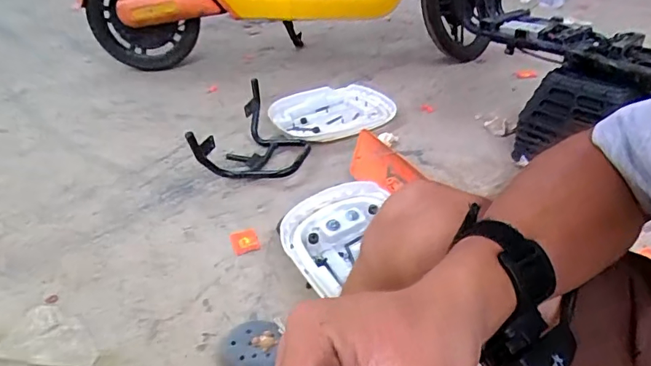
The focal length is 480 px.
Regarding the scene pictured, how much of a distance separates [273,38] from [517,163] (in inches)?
46.82

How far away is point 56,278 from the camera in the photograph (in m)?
0.93

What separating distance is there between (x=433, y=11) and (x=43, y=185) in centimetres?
130.4

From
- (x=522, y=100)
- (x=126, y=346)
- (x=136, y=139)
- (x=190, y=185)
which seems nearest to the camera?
(x=126, y=346)

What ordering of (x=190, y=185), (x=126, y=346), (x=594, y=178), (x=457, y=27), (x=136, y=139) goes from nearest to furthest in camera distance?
(x=594, y=178) < (x=126, y=346) < (x=190, y=185) < (x=136, y=139) < (x=457, y=27)

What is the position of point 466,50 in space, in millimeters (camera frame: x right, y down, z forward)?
(544, -512, 1828)

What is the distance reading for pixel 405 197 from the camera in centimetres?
37.2

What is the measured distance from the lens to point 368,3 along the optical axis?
159.8 centimetres

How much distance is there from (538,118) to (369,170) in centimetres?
40.8

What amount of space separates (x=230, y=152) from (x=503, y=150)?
0.72 metres

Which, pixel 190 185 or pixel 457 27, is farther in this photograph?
pixel 457 27

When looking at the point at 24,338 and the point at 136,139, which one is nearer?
the point at 24,338

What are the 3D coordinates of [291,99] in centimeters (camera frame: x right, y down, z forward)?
(-9.9, -25.0, 144.2)

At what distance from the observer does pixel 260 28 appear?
2.20m

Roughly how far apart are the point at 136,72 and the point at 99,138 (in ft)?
1.47

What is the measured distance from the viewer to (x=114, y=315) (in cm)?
85.8

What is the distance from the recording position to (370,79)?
1.68m

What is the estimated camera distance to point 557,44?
3.500 feet

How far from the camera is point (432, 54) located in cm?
196.2

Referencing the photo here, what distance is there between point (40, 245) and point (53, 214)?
4.34 inches

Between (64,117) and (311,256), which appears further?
(64,117)

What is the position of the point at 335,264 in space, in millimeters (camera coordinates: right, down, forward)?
(20, 145, 864)

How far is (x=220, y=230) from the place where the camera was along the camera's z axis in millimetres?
1043
